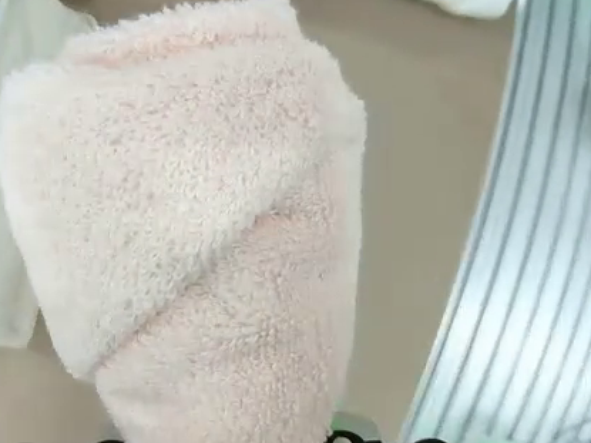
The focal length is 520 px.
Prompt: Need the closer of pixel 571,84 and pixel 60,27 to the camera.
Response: In this photo, of pixel 571,84 and pixel 60,27, the one closer to the camera is pixel 60,27.

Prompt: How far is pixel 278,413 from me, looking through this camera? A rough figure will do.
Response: In this image, the depth of pixel 278,413 is roughly 0.10 m.

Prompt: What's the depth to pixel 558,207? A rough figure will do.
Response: The z-distance from the camera to pixel 558,207 is 0.52 m.

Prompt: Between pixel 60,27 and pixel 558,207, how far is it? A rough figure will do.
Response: The distance from pixel 558,207 to pixel 60,27 is 0.51 m.

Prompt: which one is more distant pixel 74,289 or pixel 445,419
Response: Ranking pixel 74,289 and pixel 445,419 by depth, the farther comes out as pixel 445,419.

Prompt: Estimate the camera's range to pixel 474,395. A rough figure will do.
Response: From the viewpoint of this photo, pixel 474,395 is 0.51 m away.

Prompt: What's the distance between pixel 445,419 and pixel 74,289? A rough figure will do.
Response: From pixel 445,419 to pixel 74,289 it is 0.51 m.

